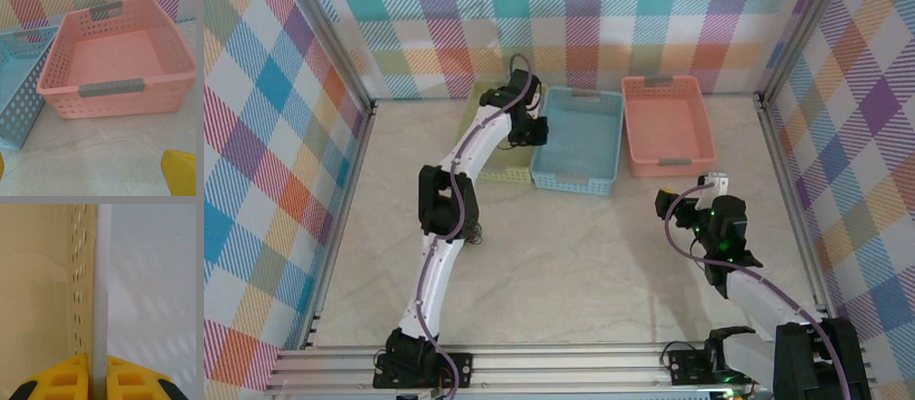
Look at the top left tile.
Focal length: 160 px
In camera coordinates, the pink basket at pixel (x=114, y=88) has a depth of 8 in.
To grasp the pink basket at pixel (x=114, y=88), the jaws have to slide right.
